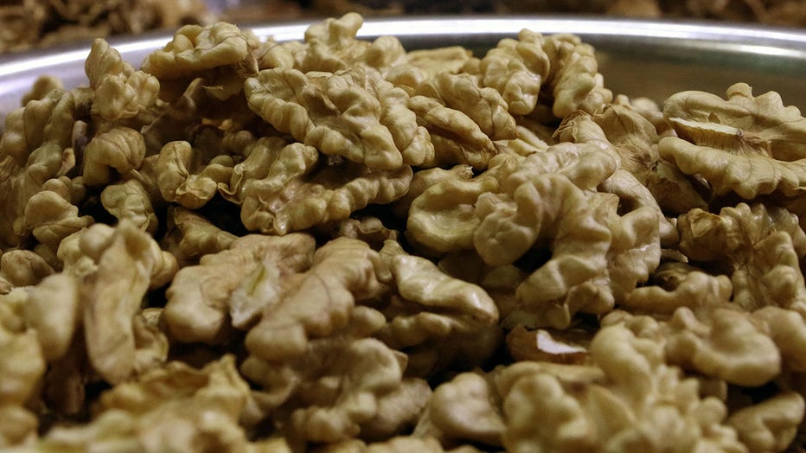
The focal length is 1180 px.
Q: what is the distance from camera to the pale tan walnut located at [342, 114] minus the distance to point [617, 374]
a: 0.4 cm
b: 0.8 cm
c: 2.9 cm
d: 1.5 cm
A: c
Q: depth from camera for point [250, 291]
a: 24.4 cm
b: 14.9 cm
A: b
Q: Guess how far point [713, 132] is from the lens.
a: 8.2 cm
b: 17.5 cm
c: 3.8 cm
A: b
Q: How far do you reckon point [91, 105] is from the pale tan walnut located at [342, 114]?
a: 2.0 cm
b: 7.9 cm
c: 4.0 cm
A: c
Q: How far into the scene is point [91, 105], counting from the camera?
a: 3.7 cm
b: 17.8 cm
c: 39.0 cm
d: 8.1 cm
A: b
Q: Checking: how far is point [617, 374] from point [250, 291]?
a: 4.7 cm
b: 6.6 cm
A: a
